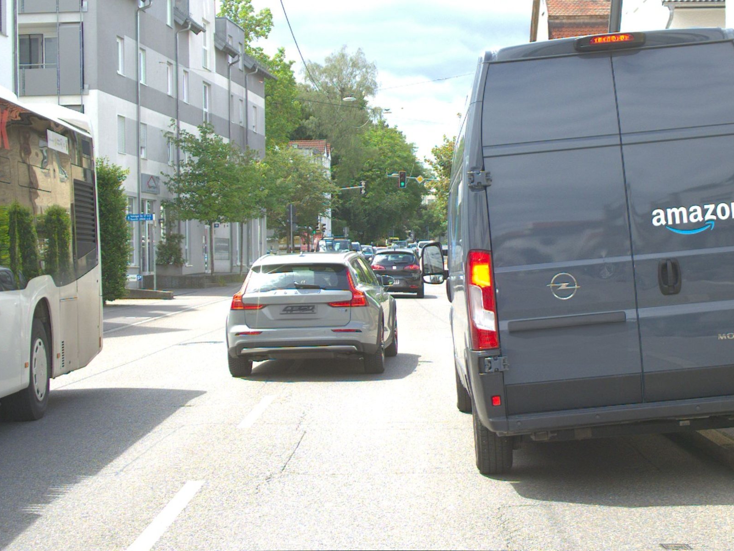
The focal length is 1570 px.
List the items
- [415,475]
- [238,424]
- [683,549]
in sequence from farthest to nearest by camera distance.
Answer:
[238,424] > [415,475] > [683,549]

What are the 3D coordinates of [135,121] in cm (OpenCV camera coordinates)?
(-854, -561, 5793)

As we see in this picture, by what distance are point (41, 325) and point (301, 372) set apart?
5.92 meters

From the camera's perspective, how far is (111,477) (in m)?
10.4

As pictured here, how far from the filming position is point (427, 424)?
44.0 feet

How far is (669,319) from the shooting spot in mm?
9366

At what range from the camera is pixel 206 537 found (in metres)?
8.26

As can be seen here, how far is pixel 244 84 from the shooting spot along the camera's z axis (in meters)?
77.0

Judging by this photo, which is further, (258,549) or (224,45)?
(224,45)

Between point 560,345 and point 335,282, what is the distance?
1032 cm

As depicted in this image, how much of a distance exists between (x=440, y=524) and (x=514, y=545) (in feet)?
2.23

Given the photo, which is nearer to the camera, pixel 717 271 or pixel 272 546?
pixel 272 546

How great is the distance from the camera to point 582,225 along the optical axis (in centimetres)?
940

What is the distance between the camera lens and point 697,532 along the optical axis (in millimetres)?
8218

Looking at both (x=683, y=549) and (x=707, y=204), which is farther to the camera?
(x=707, y=204)

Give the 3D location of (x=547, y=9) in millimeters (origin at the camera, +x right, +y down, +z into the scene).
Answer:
(8361, -12204, 72550)

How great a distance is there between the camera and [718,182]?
9345 mm

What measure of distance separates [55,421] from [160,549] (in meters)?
6.66

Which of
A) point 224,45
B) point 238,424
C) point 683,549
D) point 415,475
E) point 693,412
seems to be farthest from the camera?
point 224,45

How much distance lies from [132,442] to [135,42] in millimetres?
47459

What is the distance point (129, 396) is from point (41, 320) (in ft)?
9.50

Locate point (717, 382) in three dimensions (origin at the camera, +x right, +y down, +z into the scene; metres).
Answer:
(2.09, 0.63, 9.37)

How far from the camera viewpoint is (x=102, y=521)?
341 inches
